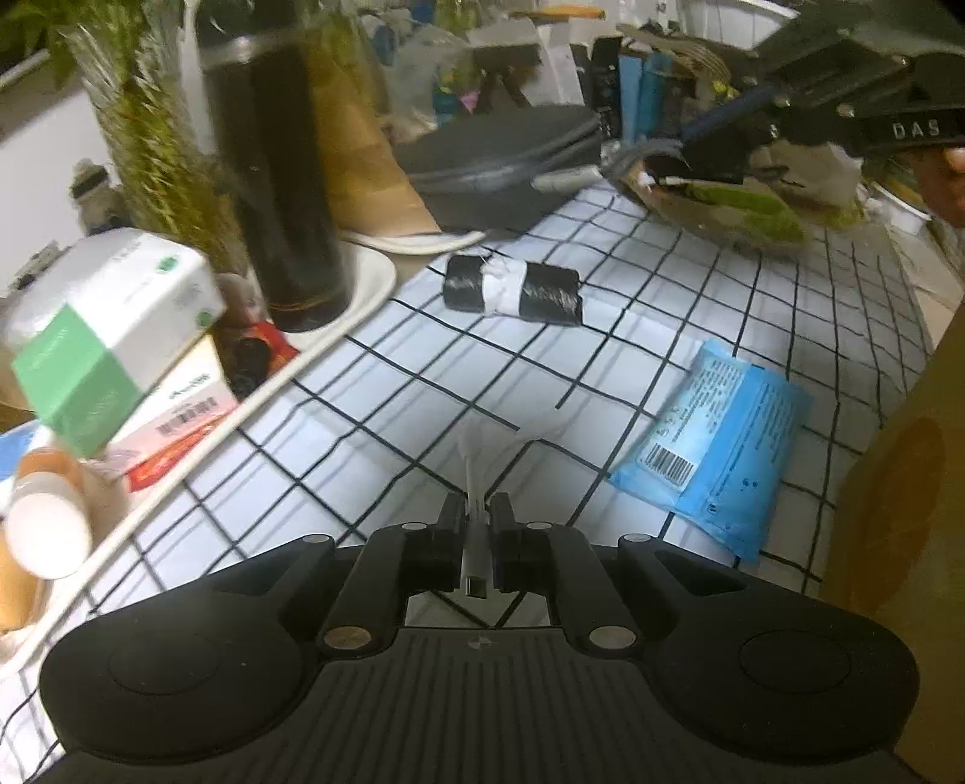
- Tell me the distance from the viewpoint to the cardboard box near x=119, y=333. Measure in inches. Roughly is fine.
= 7
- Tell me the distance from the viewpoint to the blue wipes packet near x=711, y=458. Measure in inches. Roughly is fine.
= 8
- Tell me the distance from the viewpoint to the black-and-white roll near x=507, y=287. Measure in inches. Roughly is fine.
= 11
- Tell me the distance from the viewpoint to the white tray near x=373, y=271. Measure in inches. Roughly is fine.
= 13
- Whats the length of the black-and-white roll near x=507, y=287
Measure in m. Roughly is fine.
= 0.09
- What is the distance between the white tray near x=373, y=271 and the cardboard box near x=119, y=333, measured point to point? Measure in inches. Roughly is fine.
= 8
